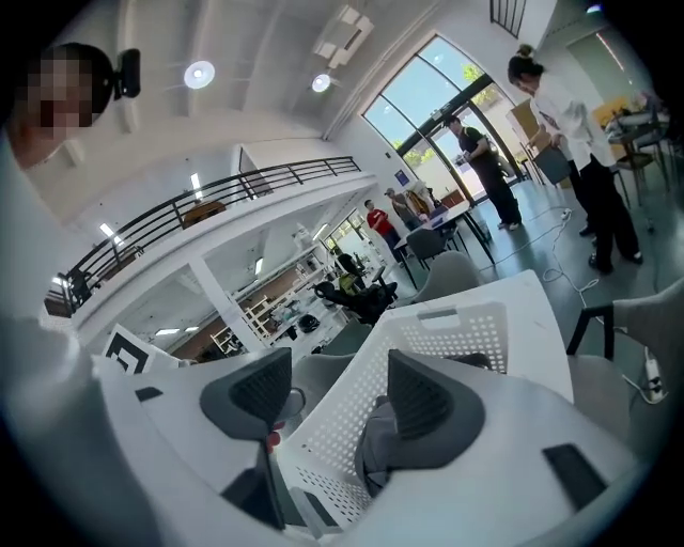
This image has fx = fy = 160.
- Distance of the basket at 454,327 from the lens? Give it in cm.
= 25
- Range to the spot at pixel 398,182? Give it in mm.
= 4492
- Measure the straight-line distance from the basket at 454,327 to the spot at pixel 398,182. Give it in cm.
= 535
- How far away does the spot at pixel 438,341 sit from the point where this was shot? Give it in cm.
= 29
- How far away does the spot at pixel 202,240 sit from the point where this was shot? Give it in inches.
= 81
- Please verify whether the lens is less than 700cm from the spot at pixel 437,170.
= yes
